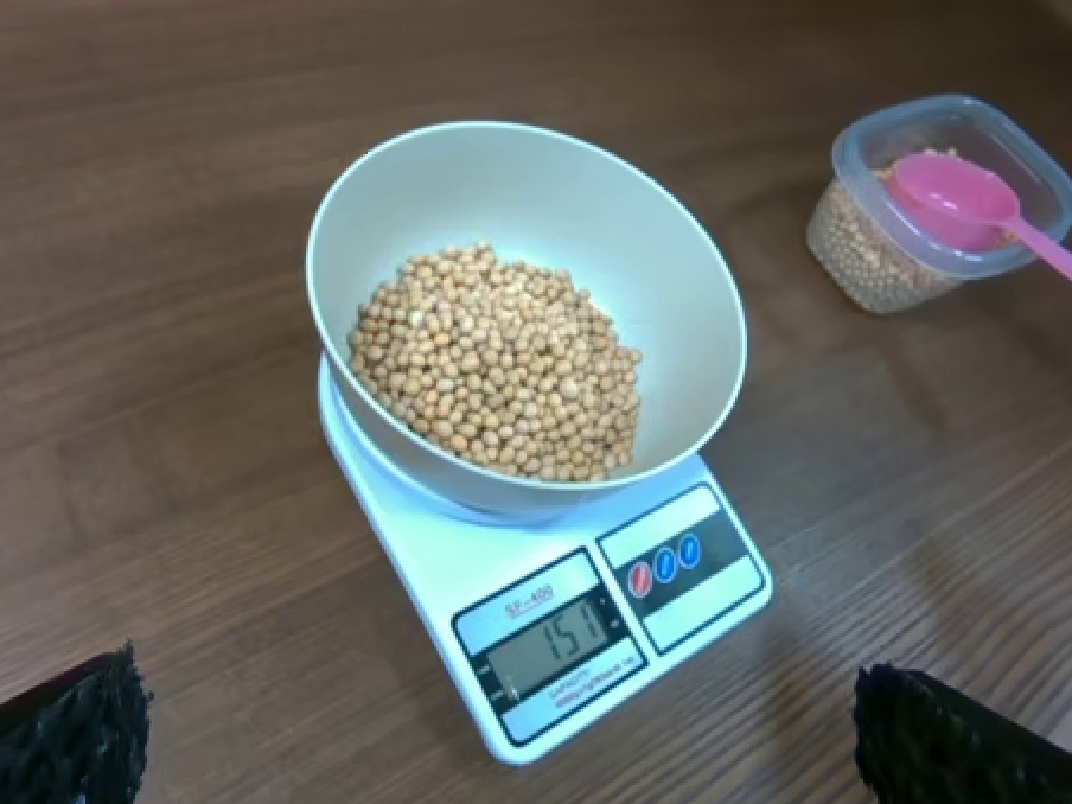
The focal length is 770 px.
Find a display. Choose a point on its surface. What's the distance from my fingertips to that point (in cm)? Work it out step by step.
Where the fingertips would meet: at (512, 702), depth ≈ 9.5 cm
Display: at (553, 643), depth ≈ 30.8 cm
Forward = object depth - fingertip depth = 30.8 - 9.5 = 21.3 cm
Right of the fingertips ≈ 1.4 cm
Down from the fingertips ≈ 5.2 cm
Straight-line distance = sqrt(forward^2 + right^2 + down^2) = sqrt(21.3^2 + 1.4^2 + 5.2^2) = 22.0 cm
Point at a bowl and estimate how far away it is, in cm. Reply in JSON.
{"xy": [463, 181], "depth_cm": 33.0}
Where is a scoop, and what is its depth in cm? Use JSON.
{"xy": [938, 179], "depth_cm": 45.8}
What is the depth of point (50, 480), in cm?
30.5
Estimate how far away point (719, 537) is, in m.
0.349
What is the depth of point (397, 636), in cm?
31.0
